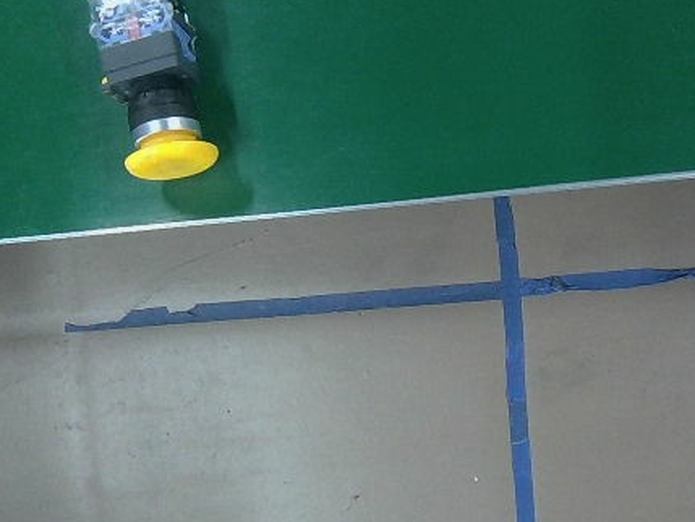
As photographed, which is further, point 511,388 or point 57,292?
point 57,292

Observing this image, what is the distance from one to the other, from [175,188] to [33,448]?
0.19 metres

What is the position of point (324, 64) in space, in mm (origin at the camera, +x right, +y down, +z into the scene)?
(-10, -87, 341)

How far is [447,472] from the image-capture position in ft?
1.34

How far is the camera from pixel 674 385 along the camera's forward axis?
0.39 metres

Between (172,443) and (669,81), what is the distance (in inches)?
12.41

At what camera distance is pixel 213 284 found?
0.42 metres

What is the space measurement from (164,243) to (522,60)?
8.38 inches

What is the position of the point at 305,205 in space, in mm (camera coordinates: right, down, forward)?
(-19, -25, 341)

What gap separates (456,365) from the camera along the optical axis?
405 millimetres

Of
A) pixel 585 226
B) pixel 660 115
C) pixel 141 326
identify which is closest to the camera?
pixel 660 115

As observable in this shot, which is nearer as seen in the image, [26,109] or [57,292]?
[26,109]

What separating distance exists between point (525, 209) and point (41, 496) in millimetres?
316

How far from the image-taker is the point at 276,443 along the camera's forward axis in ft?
1.37

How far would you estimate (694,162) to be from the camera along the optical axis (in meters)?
0.32

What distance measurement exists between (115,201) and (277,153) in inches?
3.06

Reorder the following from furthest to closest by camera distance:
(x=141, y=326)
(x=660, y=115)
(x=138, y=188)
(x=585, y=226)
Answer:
1. (x=141, y=326)
2. (x=585, y=226)
3. (x=138, y=188)
4. (x=660, y=115)

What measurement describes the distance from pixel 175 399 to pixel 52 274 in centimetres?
9.6

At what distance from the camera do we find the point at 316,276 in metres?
0.41

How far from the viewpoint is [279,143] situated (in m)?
0.34

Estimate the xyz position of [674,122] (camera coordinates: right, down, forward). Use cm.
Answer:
(14.2, -6.0, 32.1)

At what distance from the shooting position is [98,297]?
1.397 ft
